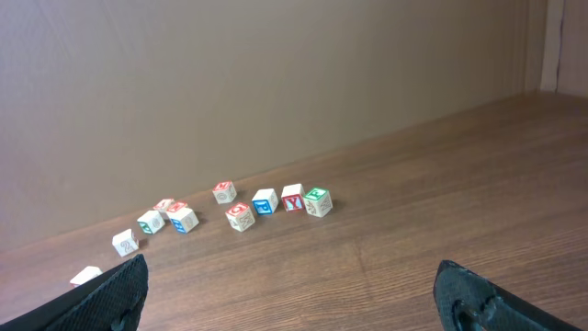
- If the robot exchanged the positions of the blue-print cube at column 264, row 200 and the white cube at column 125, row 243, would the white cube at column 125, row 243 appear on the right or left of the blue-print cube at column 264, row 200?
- Right
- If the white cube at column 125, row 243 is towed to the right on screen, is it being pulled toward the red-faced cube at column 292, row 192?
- Yes
